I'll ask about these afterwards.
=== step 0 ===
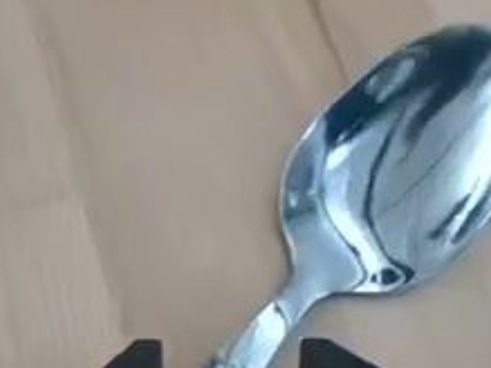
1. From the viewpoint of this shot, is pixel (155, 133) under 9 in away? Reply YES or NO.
YES
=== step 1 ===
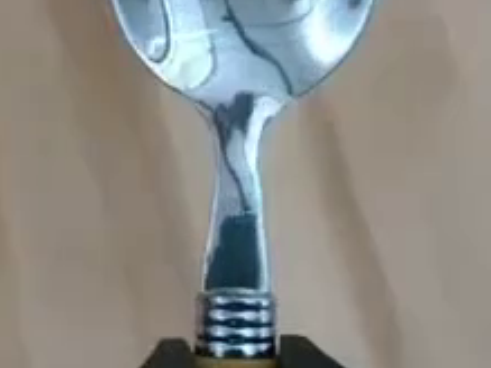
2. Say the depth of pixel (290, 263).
approximately 7.3 in
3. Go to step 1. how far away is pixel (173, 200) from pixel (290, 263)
approximately 1.3 in
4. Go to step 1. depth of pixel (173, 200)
approximately 7.2 in
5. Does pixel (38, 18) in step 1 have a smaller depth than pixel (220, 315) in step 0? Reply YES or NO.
NO
